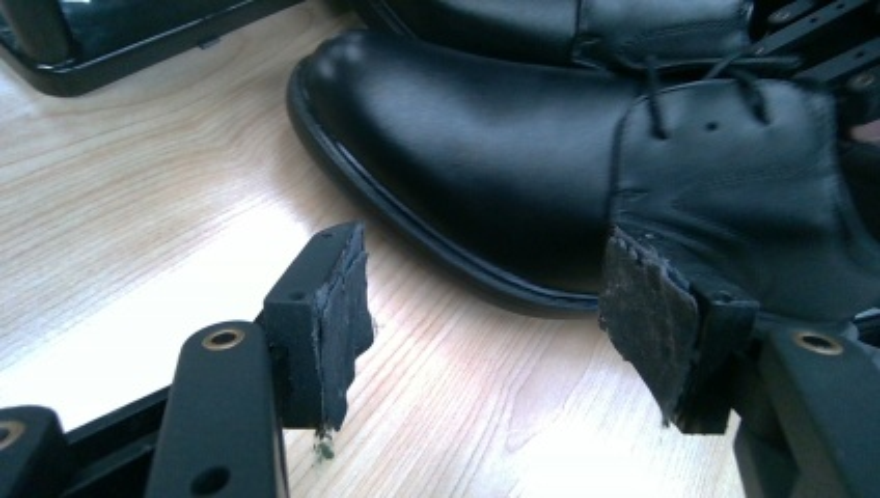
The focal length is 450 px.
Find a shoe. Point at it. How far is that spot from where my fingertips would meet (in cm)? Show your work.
Where the fingertips would meet: pixel (478, 279), depth: about 11.4 cm
Shoe: pixel (509, 156), depth: about 16.9 cm
Forward = object depth - fingertip depth = 16.9 - 11.4 = 5.5 cm
Right of the fingertips: about 1.6 cm
Down from the fingertips: about -4.2 cm
Straight-line distance = sqrt(forward^2 + right^2 + down^2) = sqrt(5.5^2 + 1.6^2 + (-4.2)^2) = 7.1 cm
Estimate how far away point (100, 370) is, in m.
0.146
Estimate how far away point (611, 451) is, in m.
0.207
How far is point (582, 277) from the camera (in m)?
0.178
